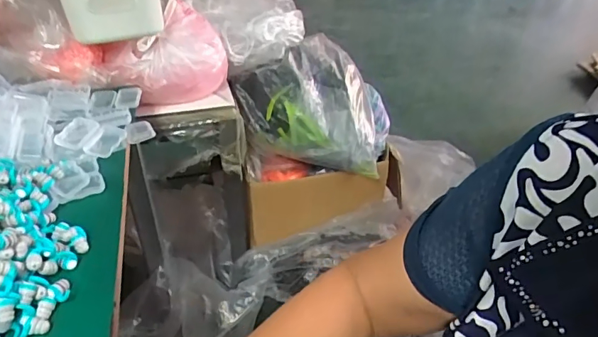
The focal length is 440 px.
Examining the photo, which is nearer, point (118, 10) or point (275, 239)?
point (118, 10)

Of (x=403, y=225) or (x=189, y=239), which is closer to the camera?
(x=189, y=239)

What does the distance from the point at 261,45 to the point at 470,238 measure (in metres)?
0.820

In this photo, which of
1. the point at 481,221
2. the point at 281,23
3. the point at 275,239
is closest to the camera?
the point at 481,221

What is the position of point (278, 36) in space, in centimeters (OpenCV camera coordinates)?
(-4.8, -30.0, 101.2)

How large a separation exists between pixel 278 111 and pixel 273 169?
171 millimetres

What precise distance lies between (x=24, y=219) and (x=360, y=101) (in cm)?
75.6

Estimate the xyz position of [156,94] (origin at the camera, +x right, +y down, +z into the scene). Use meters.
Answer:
(-0.268, -0.140, 0.836)

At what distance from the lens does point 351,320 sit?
1.192 feet

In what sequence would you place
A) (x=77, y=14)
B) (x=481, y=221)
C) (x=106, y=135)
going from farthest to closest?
(x=77, y=14) > (x=106, y=135) > (x=481, y=221)

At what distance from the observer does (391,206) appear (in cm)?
117.1

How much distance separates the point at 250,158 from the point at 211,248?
0.267m

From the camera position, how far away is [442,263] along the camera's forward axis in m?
0.312

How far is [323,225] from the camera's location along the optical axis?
3.692 ft

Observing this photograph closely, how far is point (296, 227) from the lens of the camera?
1119mm

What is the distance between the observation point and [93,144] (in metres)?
0.586

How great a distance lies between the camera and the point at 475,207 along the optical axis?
28.8cm

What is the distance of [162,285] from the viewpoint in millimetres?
1017

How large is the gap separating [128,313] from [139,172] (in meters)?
0.311

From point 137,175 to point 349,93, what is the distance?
1.632ft

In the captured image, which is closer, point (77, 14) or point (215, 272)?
point (77, 14)

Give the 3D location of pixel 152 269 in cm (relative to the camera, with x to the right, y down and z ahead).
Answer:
(-33.9, 23.2, 102.8)

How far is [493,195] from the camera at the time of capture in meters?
0.271
